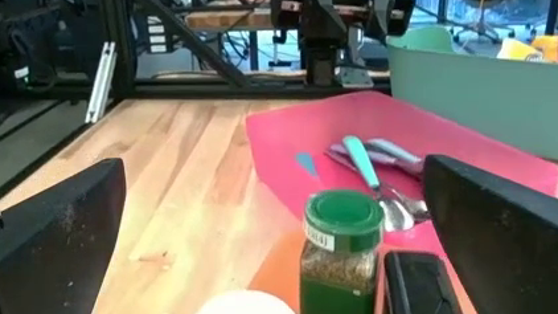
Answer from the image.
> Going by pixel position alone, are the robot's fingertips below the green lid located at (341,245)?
No
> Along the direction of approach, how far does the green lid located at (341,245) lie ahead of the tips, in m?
About 0.088 m
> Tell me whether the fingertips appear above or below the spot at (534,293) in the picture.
Above
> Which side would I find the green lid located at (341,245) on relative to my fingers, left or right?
Right
